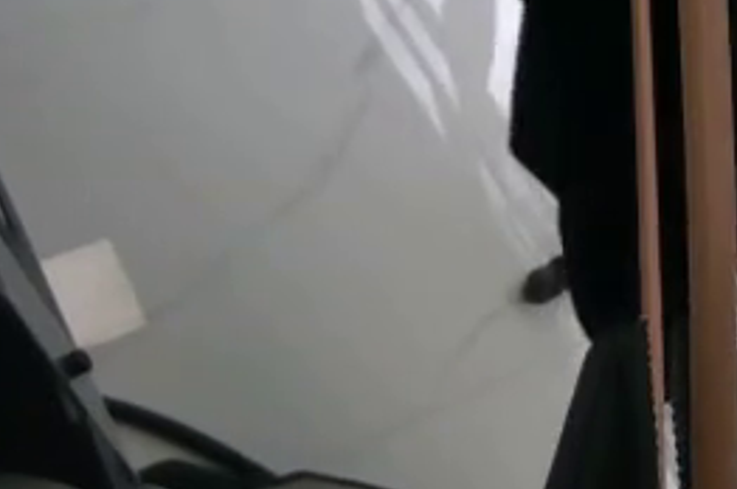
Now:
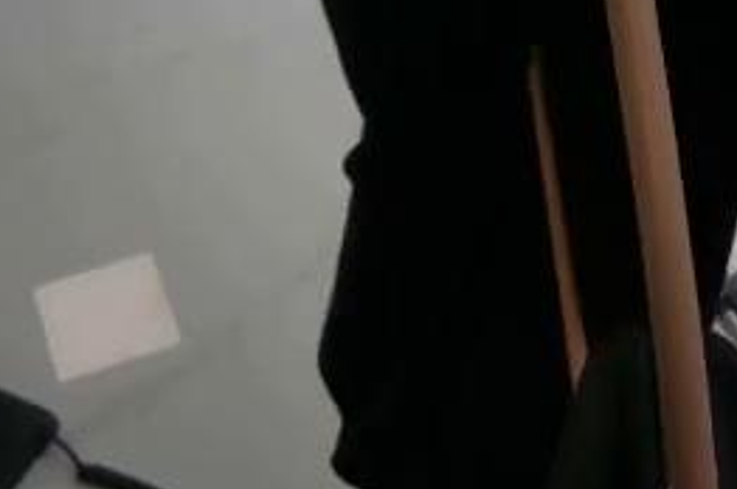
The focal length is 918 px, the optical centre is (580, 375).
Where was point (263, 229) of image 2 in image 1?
[243, 165]
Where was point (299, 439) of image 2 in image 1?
[291, 361]
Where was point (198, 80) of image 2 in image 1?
[169, 25]
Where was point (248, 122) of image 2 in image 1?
[222, 64]
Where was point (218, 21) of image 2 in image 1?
out of view
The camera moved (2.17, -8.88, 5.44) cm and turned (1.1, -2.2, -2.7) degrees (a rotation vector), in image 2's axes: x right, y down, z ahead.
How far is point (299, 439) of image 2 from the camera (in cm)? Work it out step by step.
Same point in image 1: (291, 361)
Lens distortion: small
With the camera's turn undone = (291, 361) rotated by (-1.1, 2.2, 2.7) degrees = (330, 366)
Disparity in y = 366 - 439 = -73 px
Pixels from centre = 366 - 375 = -9 px
Depth = (focal length * move down - pixels from centre * move ahead) / disparity = (918 * (-8.88) - (-9) * 5.44) / (-73) = (-8151.84 - (-48.96)) / (-73) = -8102.88 / (-73) = 111.0 cm
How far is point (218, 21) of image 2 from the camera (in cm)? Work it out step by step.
Same point in image 1: out of view, so can't triangulate
Estimated depth ≈ 131.8 cm
